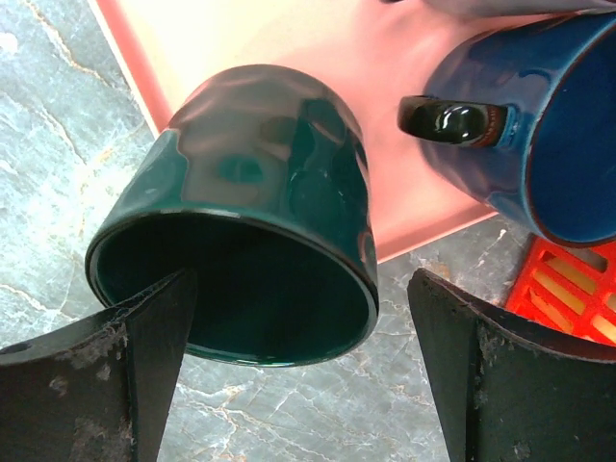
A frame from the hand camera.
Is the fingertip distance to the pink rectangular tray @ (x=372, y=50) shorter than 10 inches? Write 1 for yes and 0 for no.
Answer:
1
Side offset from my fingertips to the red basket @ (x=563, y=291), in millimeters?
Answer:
Seen from the wrist camera, the red basket @ (x=563, y=291) is offset from the fingertips by 163 millimeters right.
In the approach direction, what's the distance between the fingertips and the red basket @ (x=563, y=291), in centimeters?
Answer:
Along the gripper's pointing direction, the red basket @ (x=563, y=291) lies ahead of the fingertips by 3.6 centimeters.
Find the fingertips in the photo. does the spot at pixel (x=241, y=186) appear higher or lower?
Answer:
In the photo, the spot at pixel (x=241, y=186) appears higher than the fingertips.
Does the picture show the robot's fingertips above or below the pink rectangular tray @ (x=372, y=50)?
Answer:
The robot's fingertips appear below the pink rectangular tray @ (x=372, y=50) in the picture.
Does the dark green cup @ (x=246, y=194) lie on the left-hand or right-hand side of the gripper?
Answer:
For alignment with the dark green cup @ (x=246, y=194), the direction of travel is left.
